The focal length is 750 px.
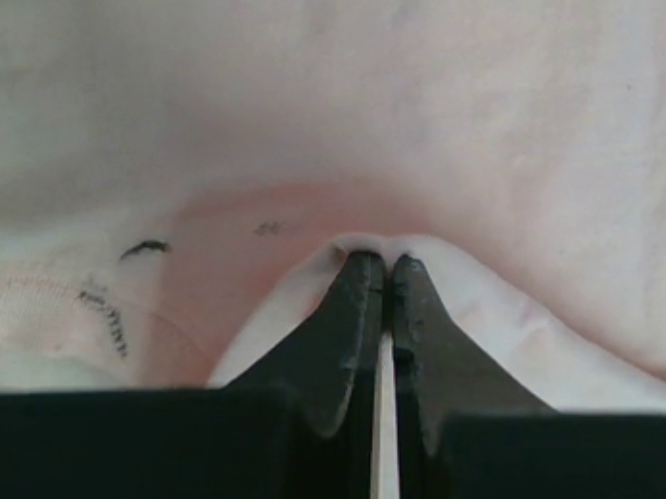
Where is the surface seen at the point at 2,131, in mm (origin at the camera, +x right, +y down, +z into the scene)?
(-72, -26, 169)

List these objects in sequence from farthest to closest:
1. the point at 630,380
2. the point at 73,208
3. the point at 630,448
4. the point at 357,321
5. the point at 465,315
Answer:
the point at 630,380 > the point at 465,315 > the point at 73,208 > the point at 357,321 > the point at 630,448

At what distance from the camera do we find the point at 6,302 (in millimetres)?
178

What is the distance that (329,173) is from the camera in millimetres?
201

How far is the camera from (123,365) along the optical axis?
0.198m

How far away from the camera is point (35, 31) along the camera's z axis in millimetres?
164

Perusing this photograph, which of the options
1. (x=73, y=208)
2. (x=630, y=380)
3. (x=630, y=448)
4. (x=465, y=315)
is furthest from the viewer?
(x=630, y=380)

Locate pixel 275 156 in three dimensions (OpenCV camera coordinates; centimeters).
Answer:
(-1.5, -2.4, 19.4)

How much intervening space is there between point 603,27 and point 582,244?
7.0cm

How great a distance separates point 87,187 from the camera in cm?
17.8

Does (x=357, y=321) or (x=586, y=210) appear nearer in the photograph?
(x=357, y=321)

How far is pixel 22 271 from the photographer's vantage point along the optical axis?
177 mm

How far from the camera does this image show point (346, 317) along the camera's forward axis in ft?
0.350

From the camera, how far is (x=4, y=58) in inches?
6.45

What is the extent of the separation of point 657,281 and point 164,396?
251 millimetres

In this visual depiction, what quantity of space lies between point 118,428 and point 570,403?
9.40 inches

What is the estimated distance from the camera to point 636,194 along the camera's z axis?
239 millimetres

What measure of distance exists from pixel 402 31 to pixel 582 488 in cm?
17.5

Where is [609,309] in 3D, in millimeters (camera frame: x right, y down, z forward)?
(95, 21, 253)

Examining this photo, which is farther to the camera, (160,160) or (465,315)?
(465,315)

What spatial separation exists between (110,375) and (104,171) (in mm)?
53

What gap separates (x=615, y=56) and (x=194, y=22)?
126mm

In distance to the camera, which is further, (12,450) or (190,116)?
(190,116)
